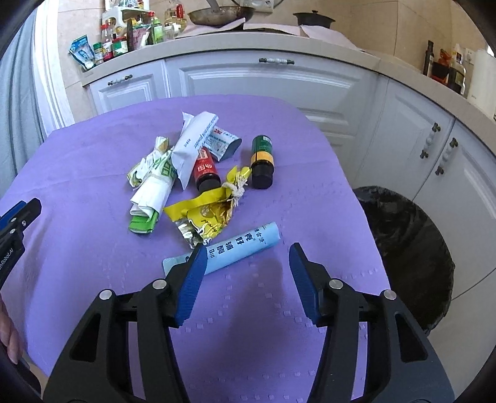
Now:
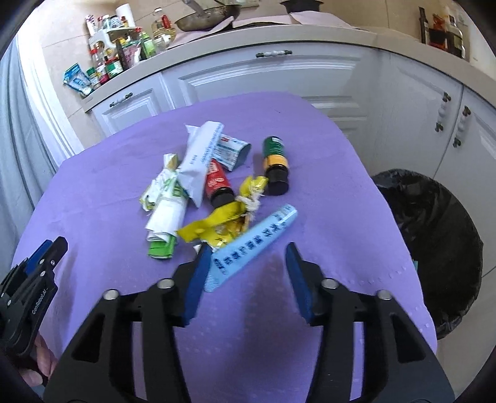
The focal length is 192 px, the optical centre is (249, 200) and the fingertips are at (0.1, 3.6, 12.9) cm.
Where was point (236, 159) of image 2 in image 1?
[225, 151]
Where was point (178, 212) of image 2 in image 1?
[164, 190]
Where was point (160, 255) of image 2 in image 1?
[140, 229]
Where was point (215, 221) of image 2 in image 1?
[200, 203]
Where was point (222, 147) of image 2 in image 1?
[214, 138]
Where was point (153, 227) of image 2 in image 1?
[138, 201]
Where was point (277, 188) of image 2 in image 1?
[261, 182]
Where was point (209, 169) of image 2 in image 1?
[200, 155]
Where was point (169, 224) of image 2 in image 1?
[154, 200]
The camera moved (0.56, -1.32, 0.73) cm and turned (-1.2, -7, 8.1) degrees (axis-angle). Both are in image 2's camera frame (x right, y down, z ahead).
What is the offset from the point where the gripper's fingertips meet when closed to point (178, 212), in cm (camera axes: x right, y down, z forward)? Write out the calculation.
Same point in image 1: (164, 190)
Lens distortion: small
Corrected for the turn = (164, 190) rotated by (1.2, 7, -8.1) degrees = (190, 196)
Parallax in y = 196 − 212 = -16 px
Pixels from centre = 196 − 200 = -4 px
Depth = (focal length × move down − pixels from centre × move ahead) / parallax = (192 × (-1.32) − (-4) × 0.73) / (-16) = (-253.44 − (-2.92)) / (-16) = -250.52 / (-16) = 15.7 cm
Right of the camera ≈ -6.0 cm
Down from the camera ≈ 1.0 cm
Offset = (right, down, depth) − fingertips = (-6.0, 1.0, 15.7) − (0.1, 3.6, 12.9) = (-6.1, -2.6, 2.8) cm
Between the fingers? no
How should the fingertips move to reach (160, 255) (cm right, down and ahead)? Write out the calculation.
Same point in image 1: (140, 229)
Lens distortion: large, but it has little effect on this depth
Corrected for the turn = (140, 229) rotated by (1.2, 7, -8.1) degrees = (174, 236)
Parallax in y = 236 − 255 = -19 px
Pixels from centre = 236 − 200 = 36 px
Depth = (focal length × move down − pixels from centre × move ahead) / parallax = (192 × (-1.32) − 36 × 0.73) / (-19) = (-253.44 − 26.28) / (-19) = -279.72 / (-19) = 14.7 cm
Right of the camera ≈ -7.6 cm
Down from the camera ≈ 4.7 cm
Offset = (right, down, depth) − fingertips = (-7.6, 4.7, 14.7) − (0.1, 3.6, 12.9) = (-7.7, 1.1, 1.8) cm
Between the fingers? no
